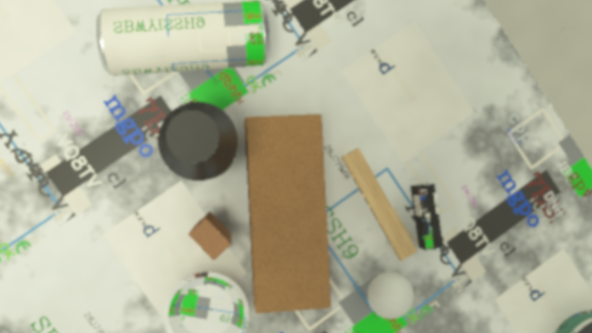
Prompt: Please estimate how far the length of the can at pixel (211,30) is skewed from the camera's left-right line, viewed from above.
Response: 5 degrees.

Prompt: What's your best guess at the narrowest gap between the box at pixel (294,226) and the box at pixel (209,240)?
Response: 1.6cm.

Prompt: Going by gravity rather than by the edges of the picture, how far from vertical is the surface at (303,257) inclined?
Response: 90 degrees.

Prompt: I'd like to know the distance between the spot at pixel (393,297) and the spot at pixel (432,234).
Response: 6.8cm.

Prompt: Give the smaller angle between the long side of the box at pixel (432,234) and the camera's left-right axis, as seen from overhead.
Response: 82 degrees.

